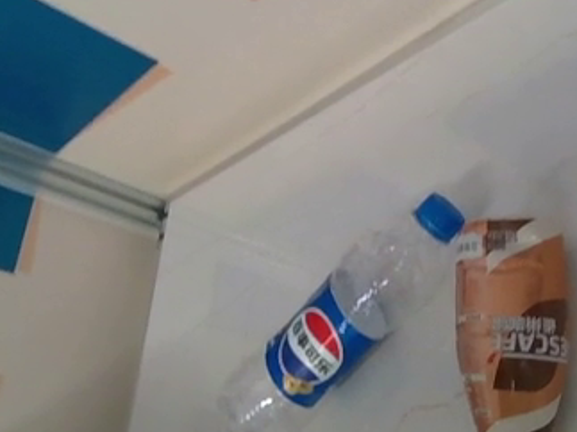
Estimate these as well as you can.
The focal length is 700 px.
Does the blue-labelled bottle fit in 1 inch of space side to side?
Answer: No
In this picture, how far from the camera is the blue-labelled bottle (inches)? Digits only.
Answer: 18.0
